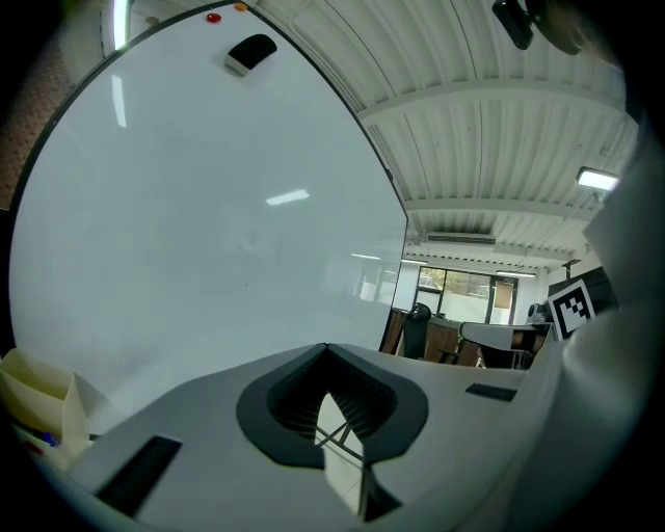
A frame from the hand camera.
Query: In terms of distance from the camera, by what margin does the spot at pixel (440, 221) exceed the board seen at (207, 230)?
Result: Approximately 2.782 meters
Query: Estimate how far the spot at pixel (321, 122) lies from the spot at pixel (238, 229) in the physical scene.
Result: Approximately 0.321 meters
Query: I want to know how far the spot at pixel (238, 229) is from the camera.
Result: Approximately 0.210 meters
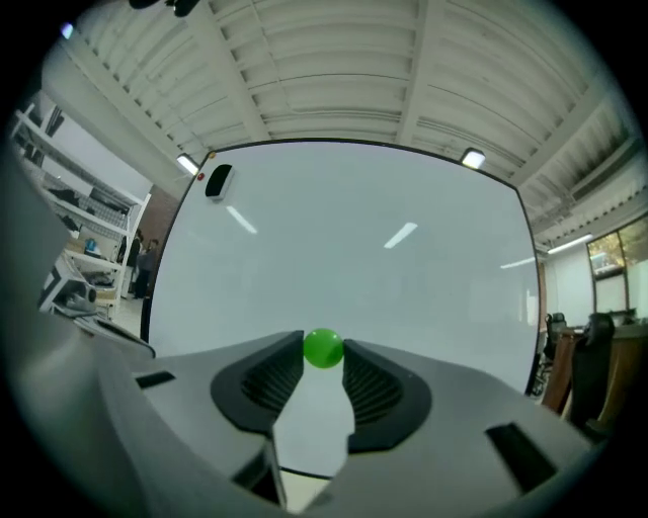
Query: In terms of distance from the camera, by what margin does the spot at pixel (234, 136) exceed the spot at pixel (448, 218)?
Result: Approximately 1.194 meters
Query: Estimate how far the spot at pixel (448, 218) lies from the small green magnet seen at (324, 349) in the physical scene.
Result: Approximately 0.395 meters
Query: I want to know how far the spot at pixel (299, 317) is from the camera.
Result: Approximately 0.276 meters
